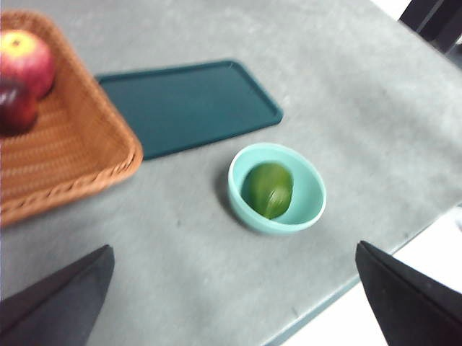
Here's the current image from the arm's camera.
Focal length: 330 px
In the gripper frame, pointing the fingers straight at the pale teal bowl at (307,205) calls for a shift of 9 cm right and 11 cm down.
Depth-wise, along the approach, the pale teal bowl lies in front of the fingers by 26 cm.
